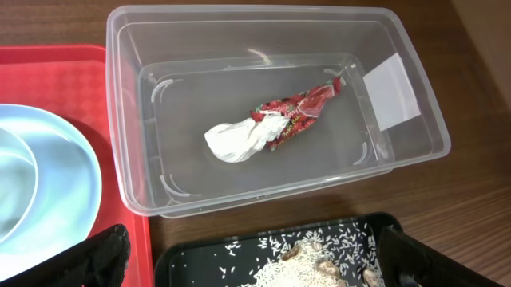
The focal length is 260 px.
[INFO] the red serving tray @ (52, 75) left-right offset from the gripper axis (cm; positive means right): -23.0
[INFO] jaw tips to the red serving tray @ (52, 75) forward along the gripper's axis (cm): 22.4
